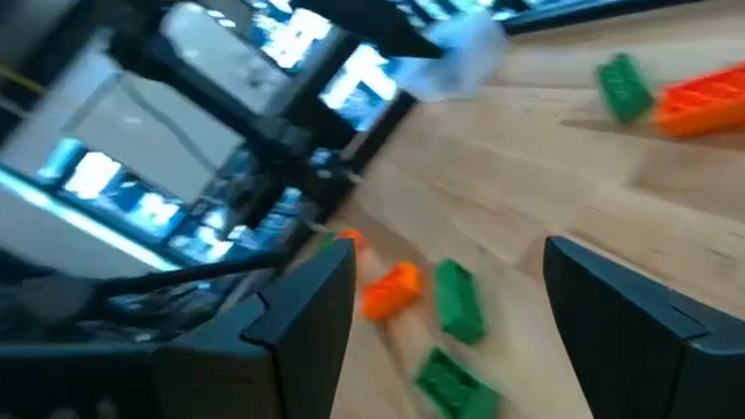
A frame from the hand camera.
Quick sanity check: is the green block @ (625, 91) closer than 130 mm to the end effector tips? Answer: nope
